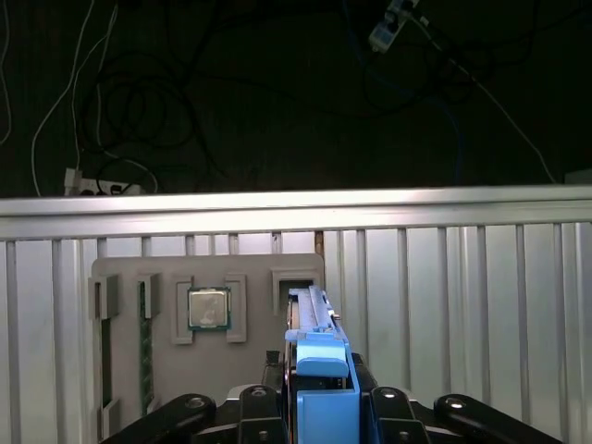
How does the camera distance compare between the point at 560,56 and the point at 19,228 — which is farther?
the point at 560,56

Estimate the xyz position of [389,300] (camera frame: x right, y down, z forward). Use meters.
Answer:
(0.090, 0.070, 0.350)

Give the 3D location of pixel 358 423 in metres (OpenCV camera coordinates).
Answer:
(0.020, 0.063, 0.117)

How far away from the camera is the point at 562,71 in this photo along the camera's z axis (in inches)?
48.81

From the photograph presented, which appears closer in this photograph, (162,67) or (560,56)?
(162,67)

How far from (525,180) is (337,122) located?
675 mm

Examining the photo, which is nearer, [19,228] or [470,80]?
[19,228]

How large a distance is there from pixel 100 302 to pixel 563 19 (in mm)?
1621

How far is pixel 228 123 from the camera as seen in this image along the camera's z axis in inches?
45.90

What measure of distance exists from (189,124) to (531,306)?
1.065m

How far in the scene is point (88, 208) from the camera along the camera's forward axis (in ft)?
1.084

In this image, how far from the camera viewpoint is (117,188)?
112.4 centimetres

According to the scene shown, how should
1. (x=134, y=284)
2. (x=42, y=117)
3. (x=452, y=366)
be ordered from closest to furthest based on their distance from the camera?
1. (x=134, y=284)
2. (x=452, y=366)
3. (x=42, y=117)

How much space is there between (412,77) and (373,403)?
4.197 ft

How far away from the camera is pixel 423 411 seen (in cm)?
10.8

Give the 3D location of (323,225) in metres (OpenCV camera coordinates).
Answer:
(0.026, -0.002, 0.347)

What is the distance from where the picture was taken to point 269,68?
1173mm

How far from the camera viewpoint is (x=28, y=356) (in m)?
0.327

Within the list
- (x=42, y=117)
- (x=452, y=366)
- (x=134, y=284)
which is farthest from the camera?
(x=42, y=117)

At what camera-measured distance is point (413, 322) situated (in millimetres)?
351

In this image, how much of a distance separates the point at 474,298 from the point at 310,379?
284mm

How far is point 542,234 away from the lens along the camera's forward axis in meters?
0.361

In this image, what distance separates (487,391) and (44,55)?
4.755 ft
